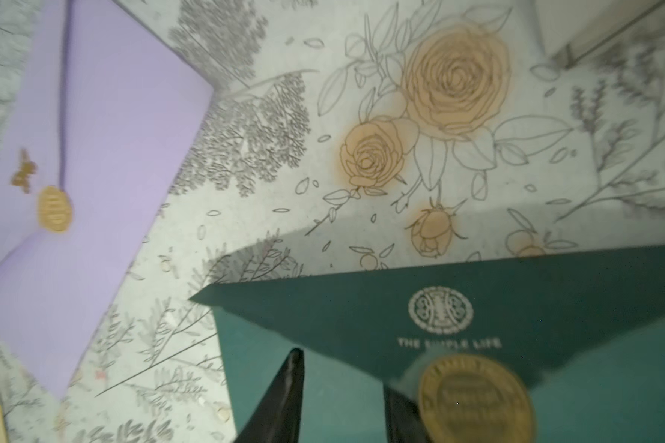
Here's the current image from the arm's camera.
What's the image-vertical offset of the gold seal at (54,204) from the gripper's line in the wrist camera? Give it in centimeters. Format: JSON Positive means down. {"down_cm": -2.8}
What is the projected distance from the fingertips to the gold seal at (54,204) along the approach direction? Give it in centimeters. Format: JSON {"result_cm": 7.2}
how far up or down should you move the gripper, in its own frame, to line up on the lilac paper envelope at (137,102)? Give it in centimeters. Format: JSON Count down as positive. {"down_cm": -7.9}
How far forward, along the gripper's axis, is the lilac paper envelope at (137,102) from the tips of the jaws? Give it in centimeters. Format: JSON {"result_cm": 7.6}
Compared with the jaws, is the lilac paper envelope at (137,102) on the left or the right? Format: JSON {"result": "left"}
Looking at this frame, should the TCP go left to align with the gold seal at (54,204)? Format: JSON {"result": true}
